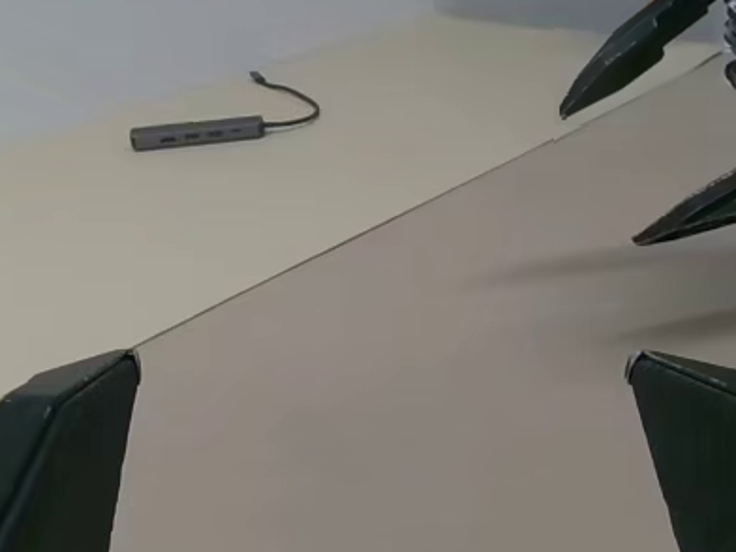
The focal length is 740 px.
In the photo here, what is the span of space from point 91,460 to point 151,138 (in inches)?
23.73

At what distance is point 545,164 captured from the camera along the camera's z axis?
565 mm

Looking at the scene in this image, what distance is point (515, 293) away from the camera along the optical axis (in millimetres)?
388

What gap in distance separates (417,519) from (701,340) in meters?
0.169

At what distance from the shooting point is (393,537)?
0.825ft

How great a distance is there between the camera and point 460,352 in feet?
1.122

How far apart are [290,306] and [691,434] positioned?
1.036 ft

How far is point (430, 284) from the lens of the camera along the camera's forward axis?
0.409 meters

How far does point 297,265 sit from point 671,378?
357 mm

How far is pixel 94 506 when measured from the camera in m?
0.079

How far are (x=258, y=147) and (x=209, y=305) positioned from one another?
26.3cm

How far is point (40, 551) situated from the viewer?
0.209 feet

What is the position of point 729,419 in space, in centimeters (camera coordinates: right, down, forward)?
(4.0, 1.6, 8.2)

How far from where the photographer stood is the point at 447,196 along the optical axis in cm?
52.0

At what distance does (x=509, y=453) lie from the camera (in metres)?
0.283

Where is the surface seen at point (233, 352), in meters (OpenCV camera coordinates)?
(-0.066, 0.038, 0.358)

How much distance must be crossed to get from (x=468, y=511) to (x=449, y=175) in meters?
0.334

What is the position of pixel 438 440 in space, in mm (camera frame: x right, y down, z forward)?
(28, 65, 290)
